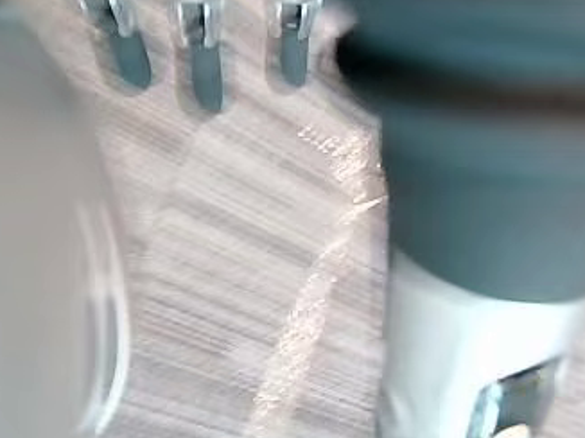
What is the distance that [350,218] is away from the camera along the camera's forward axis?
74.4 cm

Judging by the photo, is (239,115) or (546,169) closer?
(546,169)

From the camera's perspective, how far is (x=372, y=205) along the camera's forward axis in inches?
30.20

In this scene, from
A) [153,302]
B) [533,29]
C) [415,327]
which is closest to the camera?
[533,29]

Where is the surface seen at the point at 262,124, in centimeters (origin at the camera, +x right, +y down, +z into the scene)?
(-3.9, -12.1, 69.1)

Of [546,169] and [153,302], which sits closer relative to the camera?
[546,169]

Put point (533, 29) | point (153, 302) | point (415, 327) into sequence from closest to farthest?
point (533, 29) → point (415, 327) → point (153, 302)

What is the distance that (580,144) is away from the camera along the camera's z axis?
64 mm

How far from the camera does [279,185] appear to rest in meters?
0.692

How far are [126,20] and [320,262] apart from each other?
55.6cm

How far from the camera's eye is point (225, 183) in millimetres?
653

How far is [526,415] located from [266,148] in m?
0.554

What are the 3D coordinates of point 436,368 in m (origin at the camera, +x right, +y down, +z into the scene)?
(0.040, 0.041, 0.151)

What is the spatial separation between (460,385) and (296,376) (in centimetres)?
53.6

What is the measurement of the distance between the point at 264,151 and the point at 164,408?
1.063 ft

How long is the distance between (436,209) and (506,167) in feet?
0.038

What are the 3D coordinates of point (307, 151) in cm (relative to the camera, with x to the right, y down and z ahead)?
(1.9, -9.1, 72.3)

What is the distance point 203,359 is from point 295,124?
322mm

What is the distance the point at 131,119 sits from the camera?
602 millimetres

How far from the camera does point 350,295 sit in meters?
0.726

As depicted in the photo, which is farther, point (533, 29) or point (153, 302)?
point (153, 302)

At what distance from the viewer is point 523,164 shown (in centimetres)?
6.7

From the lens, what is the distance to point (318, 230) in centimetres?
71.4
